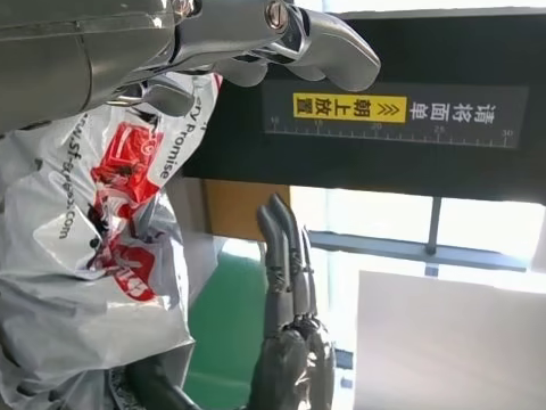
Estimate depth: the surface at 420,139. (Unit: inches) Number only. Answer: 15.4
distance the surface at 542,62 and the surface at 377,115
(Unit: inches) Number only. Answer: 4.6
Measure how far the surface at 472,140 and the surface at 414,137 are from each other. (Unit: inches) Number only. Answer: 1.7
